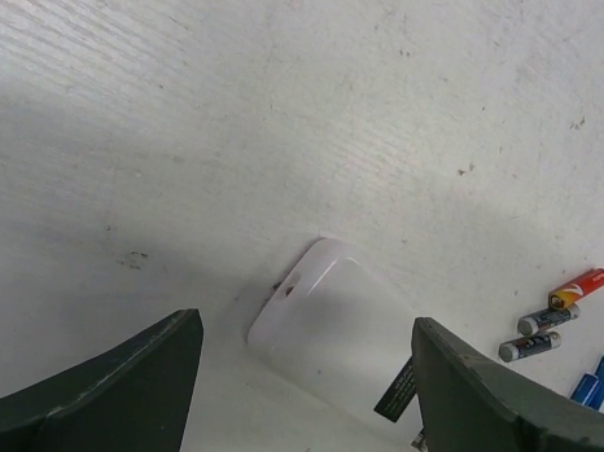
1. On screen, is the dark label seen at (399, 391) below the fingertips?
Yes.
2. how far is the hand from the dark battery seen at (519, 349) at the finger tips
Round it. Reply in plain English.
The dark battery seen at (519, 349) sits 17 cm from the gripper's fingertips.
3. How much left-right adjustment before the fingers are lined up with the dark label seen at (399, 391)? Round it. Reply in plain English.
Measured left/right from the fingertips, the dark label seen at (399, 391) sits 4 cm right.
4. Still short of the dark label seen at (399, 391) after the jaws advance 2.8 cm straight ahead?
no
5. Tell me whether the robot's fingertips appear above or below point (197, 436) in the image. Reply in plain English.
In the image, the robot's fingertips are above point (197, 436).
